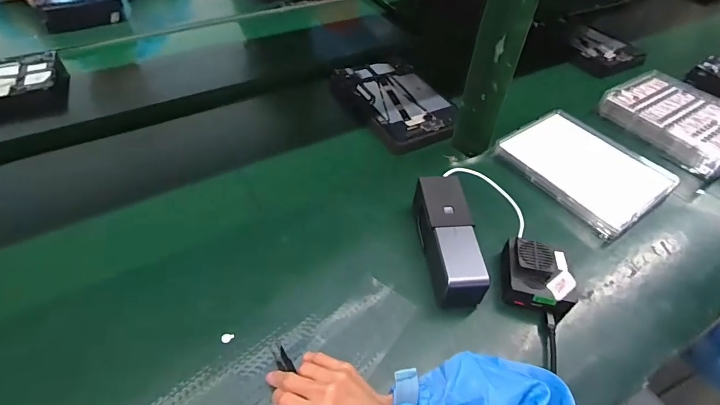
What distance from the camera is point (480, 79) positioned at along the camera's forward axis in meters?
0.527

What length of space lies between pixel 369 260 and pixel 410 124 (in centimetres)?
26.6

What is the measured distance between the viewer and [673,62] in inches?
52.53

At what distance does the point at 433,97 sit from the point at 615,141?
1.008ft

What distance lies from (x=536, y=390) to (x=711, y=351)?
0.632 m

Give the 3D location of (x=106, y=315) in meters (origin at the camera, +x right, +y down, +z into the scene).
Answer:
(-0.283, 0.126, 0.433)

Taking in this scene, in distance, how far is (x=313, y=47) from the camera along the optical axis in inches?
40.58

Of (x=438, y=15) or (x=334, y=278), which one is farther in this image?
(x=438, y=15)

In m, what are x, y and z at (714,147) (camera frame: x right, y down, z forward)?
(0.536, -0.083, 0.587)

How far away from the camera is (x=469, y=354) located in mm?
343

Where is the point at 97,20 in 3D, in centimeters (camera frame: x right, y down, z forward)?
(-59.5, -41.2, 88.2)

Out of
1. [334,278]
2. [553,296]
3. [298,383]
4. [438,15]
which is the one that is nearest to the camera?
[298,383]

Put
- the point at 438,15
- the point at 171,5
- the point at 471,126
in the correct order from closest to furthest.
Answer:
the point at 471,126 → the point at 438,15 → the point at 171,5

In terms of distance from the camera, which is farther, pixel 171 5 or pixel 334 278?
pixel 171 5

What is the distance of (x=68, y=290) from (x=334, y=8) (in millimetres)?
870

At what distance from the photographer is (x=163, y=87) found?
1178 millimetres

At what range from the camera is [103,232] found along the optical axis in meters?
0.512

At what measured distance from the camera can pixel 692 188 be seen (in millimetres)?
584

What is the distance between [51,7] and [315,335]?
944 mm

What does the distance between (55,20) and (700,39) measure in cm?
183.1

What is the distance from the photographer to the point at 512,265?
0.445 metres

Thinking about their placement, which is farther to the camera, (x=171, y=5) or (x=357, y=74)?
(x=171, y=5)

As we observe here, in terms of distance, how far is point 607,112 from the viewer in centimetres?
68.7
